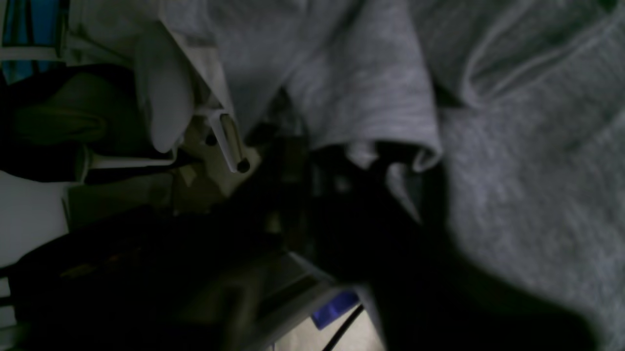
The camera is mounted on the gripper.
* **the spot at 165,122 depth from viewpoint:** 48.2 in
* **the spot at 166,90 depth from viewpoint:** 47.7 in
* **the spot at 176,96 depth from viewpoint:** 47.7 in
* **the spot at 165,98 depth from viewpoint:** 47.7 in
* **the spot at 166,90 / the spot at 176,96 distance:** 2.1 in
